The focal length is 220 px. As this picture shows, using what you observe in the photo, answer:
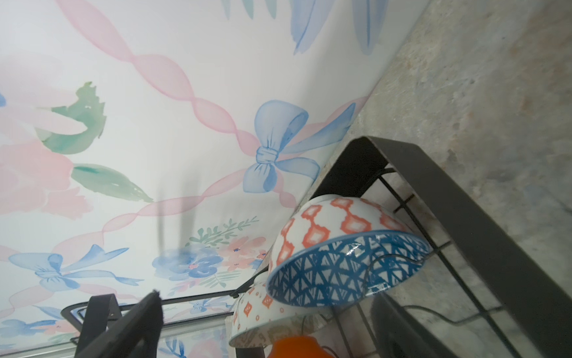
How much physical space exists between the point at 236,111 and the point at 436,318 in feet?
0.77

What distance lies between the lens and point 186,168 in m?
0.26

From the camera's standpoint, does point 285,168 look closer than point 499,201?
No

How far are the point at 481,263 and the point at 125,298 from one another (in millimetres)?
624

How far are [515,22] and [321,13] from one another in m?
0.12

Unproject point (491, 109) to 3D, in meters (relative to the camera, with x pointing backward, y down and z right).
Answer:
(-0.154, -0.041, 0.130)

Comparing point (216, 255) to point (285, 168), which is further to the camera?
point (216, 255)

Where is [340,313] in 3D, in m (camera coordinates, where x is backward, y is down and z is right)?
(-0.227, 0.126, 0.053)

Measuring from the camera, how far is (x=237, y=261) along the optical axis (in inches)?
19.10

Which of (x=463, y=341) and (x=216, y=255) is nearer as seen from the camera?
(x=463, y=341)

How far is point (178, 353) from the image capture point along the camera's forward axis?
658 mm

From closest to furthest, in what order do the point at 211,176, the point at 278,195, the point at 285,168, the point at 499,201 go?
the point at 499,201, the point at 211,176, the point at 285,168, the point at 278,195

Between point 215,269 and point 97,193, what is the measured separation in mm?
302

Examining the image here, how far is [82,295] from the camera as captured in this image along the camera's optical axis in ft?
1.36

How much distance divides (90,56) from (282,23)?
0.15m

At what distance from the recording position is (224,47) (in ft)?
0.60

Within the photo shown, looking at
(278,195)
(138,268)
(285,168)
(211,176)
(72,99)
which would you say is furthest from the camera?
(138,268)

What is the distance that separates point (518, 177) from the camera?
0.14m

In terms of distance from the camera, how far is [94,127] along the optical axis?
196 millimetres

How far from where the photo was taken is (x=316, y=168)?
0.33 meters

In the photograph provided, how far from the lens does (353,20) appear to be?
0.651 feet

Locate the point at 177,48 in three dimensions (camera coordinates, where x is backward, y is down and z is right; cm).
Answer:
(-17.3, -9.9, -8.9)

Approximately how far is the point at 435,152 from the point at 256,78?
0.532 ft
